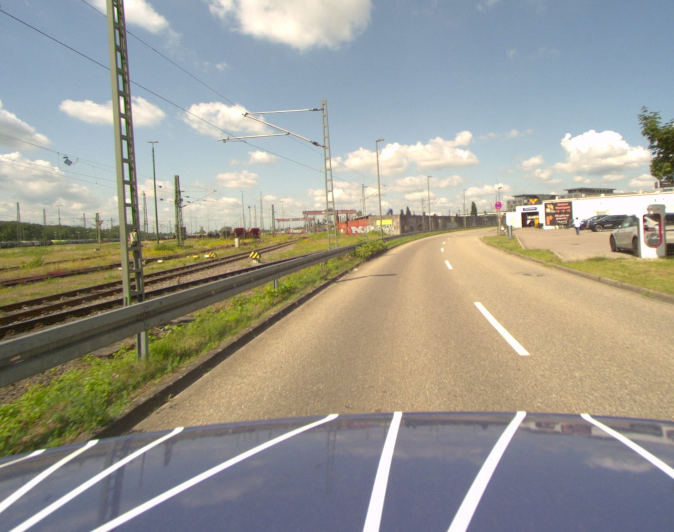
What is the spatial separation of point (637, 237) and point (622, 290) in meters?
6.10

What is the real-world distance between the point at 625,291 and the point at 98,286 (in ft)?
62.4

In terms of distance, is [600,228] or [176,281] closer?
[176,281]

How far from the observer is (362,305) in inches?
318

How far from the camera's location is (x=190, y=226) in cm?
4808

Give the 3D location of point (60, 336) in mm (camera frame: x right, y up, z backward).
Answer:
(-5536, -1375, -8803)

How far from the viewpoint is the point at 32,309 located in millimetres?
12336

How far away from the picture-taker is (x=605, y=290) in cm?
790

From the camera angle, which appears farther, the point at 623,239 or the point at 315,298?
the point at 623,239

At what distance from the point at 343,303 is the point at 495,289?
12.8 feet

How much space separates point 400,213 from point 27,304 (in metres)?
59.2

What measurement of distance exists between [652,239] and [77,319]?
16815mm

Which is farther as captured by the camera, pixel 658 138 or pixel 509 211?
pixel 509 211

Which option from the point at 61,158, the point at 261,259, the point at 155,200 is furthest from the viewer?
the point at 155,200

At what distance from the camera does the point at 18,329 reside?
9.83m

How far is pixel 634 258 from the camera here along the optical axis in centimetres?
1238

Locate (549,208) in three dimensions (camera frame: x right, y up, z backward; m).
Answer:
(33.00, 8.67, -51.05)

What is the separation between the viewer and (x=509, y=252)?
60.0 feet

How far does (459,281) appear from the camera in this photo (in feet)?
34.3

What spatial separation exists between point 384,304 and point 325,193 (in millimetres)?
9781

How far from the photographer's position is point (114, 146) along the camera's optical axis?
6891mm

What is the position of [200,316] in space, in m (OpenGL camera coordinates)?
(-1.75, -0.65, -5.35)

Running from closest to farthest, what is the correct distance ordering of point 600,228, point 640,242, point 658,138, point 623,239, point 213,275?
point 658,138 < point 640,242 < point 623,239 < point 213,275 < point 600,228
